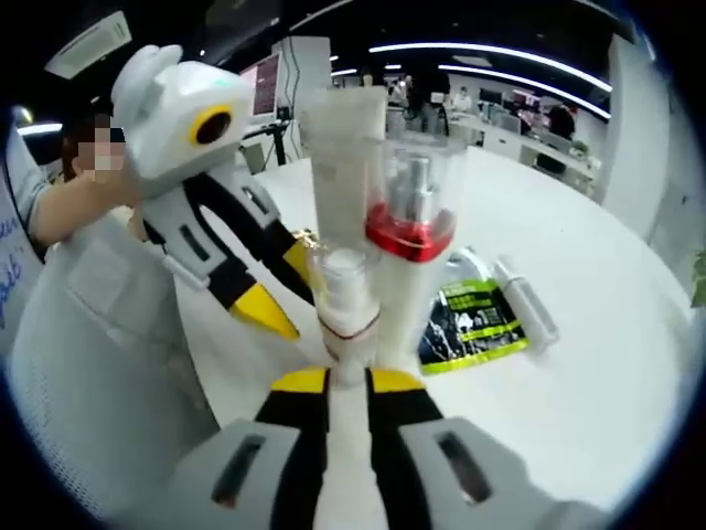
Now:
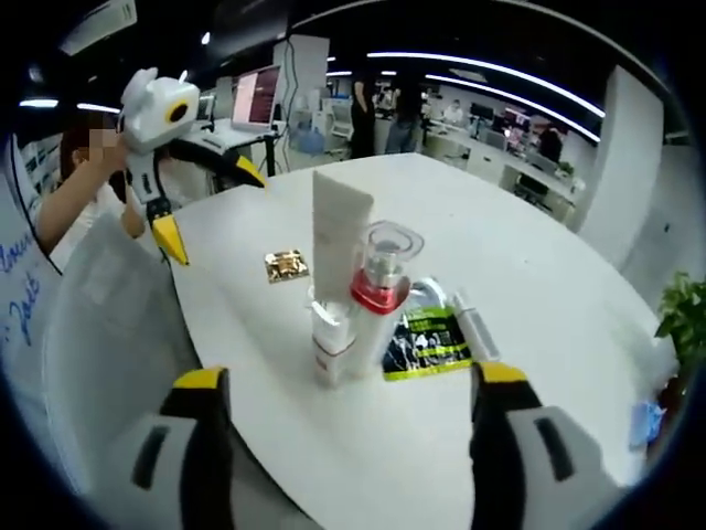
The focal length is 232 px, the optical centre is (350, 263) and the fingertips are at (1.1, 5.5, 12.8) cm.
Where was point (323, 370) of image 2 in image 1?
[336, 364]
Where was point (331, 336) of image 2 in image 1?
[341, 304]
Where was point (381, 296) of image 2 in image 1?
[412, 232]
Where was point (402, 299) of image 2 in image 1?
[445, 241]
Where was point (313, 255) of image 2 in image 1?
[315, 202]
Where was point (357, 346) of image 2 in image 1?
[383, 324]
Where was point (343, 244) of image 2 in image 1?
[352, 171]
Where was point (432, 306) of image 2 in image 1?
[472, 279]
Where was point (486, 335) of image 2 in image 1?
[541, 308]
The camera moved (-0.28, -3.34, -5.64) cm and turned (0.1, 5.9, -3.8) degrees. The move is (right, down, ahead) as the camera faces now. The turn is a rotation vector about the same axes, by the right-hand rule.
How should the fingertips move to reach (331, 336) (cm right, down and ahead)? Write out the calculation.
Match in image 1: (341, 304)
Lens distortion: small
With the camera's turn undone = (341, 304) rotated by (-0.1, -5.9, 3.8) degrees = (314, 303)
Disparity in y = 303 − 336 = -33 px
Pixels from centre = 303 − 263 = 40 px
Depth = (focal length × move down − pixels from centre × move ahead) / disparity = (232 × (-3.34) − 40 × (-5.64)) / (-33) = (-774.88 − (-225.6)) / (-33) = -549.28 / (-33) = 16.6 cm
Right of the camera ≈ -1.4 cm
Down from the camera ≈ 5.4 cm
From the fingertips = (right, down, depth) − fingertips = (-1.4, 5.4, 16.6) − (1.1, 5.5, 12.8) = (-2.5, -0.1, 3.8) cm
Would the fingertips close on that exact spot? no
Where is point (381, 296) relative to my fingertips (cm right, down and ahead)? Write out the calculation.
Match in image 1: (412, 232)
Lens distortion: small
With the camera's turn undone = (412, 232) rotated by (-0.1, -5.9, 3.8) degrees = (389, 236)
Disparity in y = 236 − 296 = -60 px
Pixels from centre = 236 − 263 = -27 px
Depth = (focal length × move down − pixels from centre × move ahead) / disparity = (232 × (-3.34) − (-27) × (-5.64)) / (-60) = (-774.88 − 152.28) / (-60) = -927.16 / (-60) = 15.5 cm
Right of the camera = (x − centre x) × depth / focal length = (381 − 350) × 15.5 / 232 = 2.1 cm
Down from the camera = (y − centre y) × depth / focal length = (296 − 263) × 15.5 / 232 = 2.2 cm
From the fingertips = (right, down, depth) − fingertips = (2.1, 2.2, 15.5) − (1.1, 5.5, 12.8) = (1.0, -3.3, 2.7) cm
Would the fingertips close on that exact spot? no
